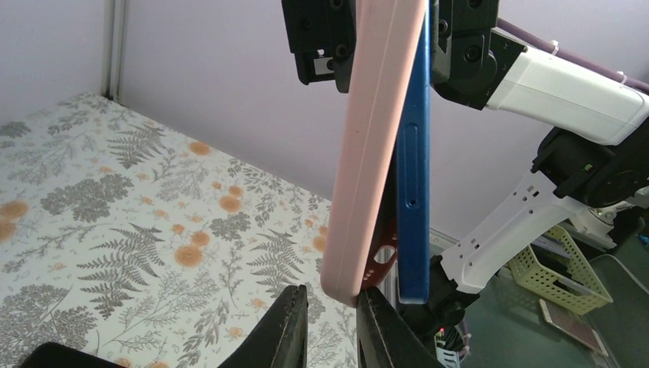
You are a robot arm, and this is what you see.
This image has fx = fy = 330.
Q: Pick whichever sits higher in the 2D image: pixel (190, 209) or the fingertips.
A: pixel (190, 209)
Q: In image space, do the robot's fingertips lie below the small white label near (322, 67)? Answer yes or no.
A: yes
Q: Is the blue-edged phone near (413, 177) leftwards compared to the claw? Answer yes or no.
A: no
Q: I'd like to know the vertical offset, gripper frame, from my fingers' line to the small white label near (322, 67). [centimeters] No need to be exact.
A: 5 centimeters up
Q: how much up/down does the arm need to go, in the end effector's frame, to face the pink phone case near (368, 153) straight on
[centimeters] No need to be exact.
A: 5 centimeters up
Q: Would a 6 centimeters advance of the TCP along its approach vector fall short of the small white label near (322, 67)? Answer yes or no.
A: yes
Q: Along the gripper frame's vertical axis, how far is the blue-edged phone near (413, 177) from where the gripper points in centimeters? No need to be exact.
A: 4 centimeters up
